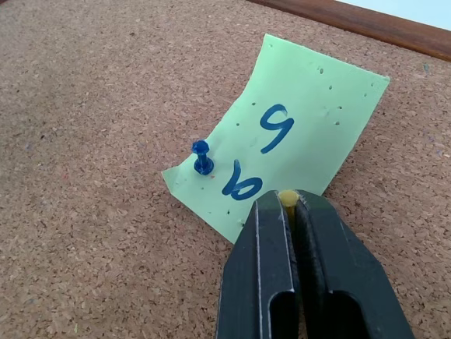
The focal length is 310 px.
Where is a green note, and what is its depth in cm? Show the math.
Position in the image: (304, 117)
Edges: (211, 225), (335, 59)
Apparent span = sqrt((335 - 211)**2 + (225 - 59)**2) = 207 px
True span ~ 7.5 cm
Depth = focal length * true span / apparent span = 310 * 7.5 / 207 = 11.2 cm
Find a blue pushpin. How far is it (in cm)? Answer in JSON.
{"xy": [203, 155], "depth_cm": 10.9}
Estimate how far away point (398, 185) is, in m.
0.11
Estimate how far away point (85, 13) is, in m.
0.19
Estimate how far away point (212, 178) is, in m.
0.12
